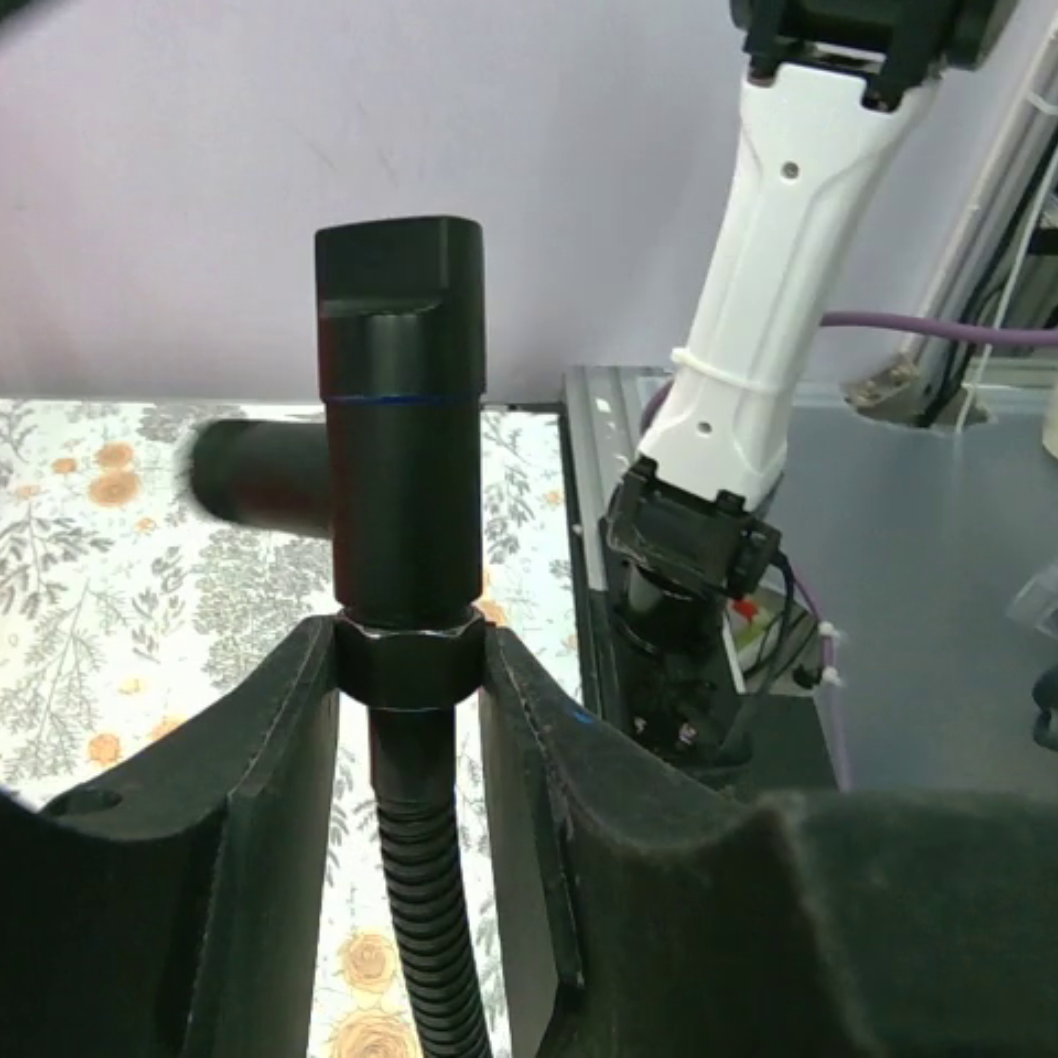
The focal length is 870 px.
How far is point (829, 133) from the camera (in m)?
0.340
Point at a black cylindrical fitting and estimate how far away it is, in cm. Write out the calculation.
Location: (397, 281)
Edges: (398, 221), (408, 627)
Size in the image = sqrt((408 - 398)^2 + (627 - 221)^2) = 406 px
Physical size: about 5.8 cm
Depth = focal length * physical size / size in the image = 870 * 5.8 / 406 = 12.4 cm
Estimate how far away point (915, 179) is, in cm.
63.1
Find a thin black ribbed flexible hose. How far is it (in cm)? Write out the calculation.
Location: (422, 871)
Edges: (398, 935), (465, 925)
Size in the image = sqrt((465 - 398)^2 + (935 - 925)^2) = 68 px
Physical size: about 1.1 cm
Depth = focal length * physical size / size in the image = 870 * 1.1 / 68 = 14.1 cm
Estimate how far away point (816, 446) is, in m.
0.698
